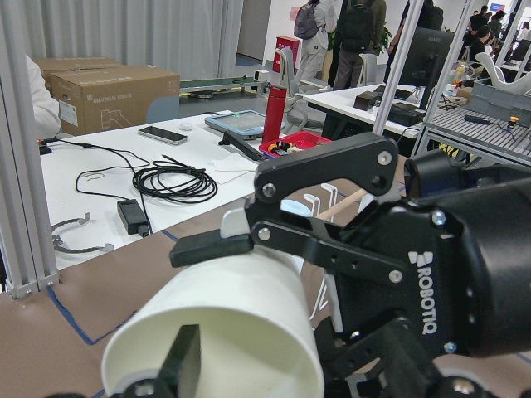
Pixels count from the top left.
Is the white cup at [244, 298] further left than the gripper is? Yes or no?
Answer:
Yes.
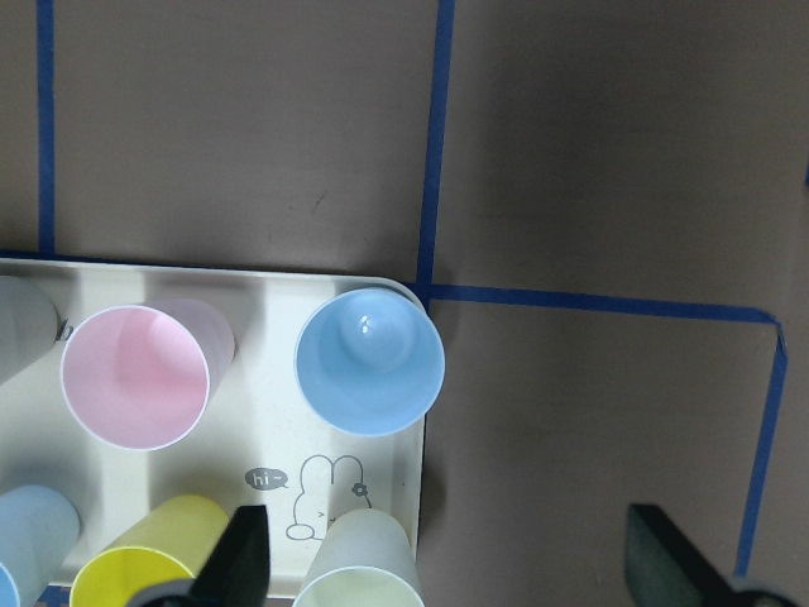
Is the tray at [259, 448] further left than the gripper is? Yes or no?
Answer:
Yes.
